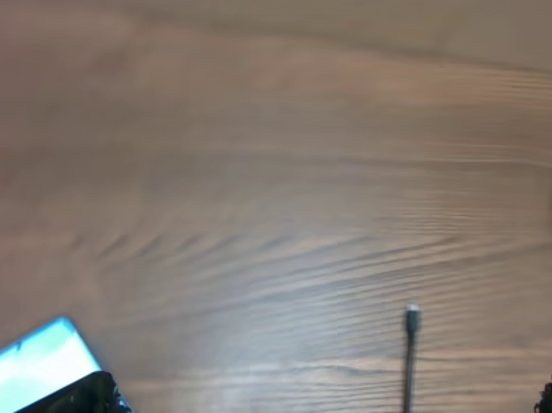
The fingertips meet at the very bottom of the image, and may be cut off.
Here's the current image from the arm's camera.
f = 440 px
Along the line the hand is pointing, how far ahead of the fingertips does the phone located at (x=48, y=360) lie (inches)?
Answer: ~7.3 inches
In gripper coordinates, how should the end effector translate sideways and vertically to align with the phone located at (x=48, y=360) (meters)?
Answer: left 0.218 meters; down 0.154 meters
